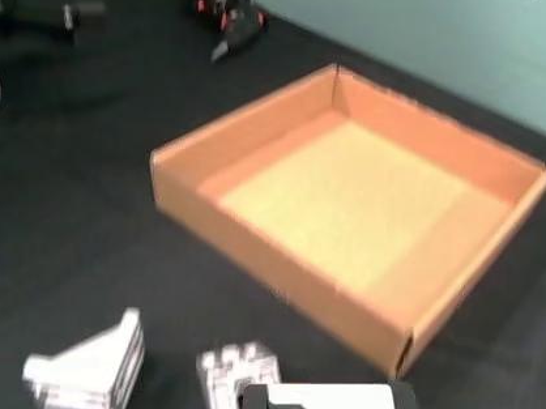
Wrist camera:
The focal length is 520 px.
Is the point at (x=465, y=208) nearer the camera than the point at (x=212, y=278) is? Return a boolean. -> False
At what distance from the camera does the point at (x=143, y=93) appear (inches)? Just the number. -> 18.5
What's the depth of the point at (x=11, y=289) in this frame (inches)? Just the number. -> 11.6
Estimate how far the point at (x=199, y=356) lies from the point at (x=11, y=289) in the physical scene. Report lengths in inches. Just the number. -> 4.6
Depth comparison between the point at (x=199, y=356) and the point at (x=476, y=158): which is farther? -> point at (x=476, y=158)
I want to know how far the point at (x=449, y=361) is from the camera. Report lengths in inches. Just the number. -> 11.1
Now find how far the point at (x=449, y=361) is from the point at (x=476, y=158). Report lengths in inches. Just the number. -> 7.1
